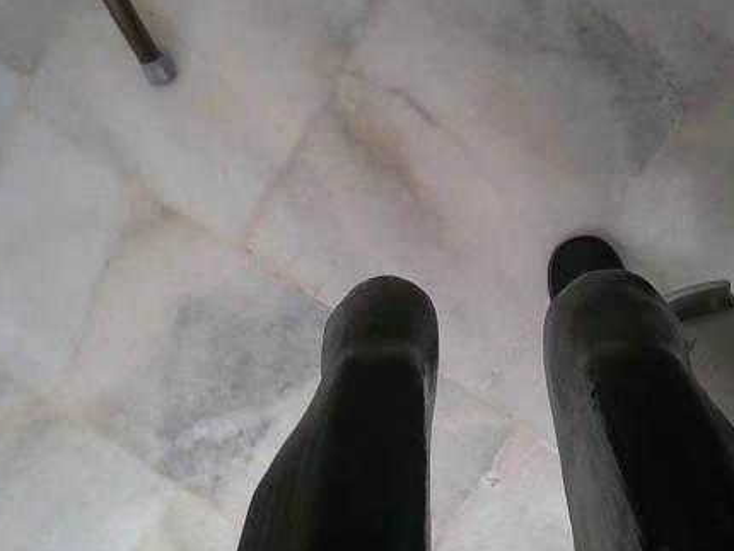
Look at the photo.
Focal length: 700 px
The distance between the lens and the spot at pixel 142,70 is 669 millimetres.
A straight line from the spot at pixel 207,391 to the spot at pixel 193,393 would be 14 millimetres long.
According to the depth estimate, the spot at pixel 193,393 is 686 millimetres from the camera.
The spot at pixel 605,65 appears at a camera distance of 566 millimetres.
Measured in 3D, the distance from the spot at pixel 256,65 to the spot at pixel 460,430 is 377 millimetres.
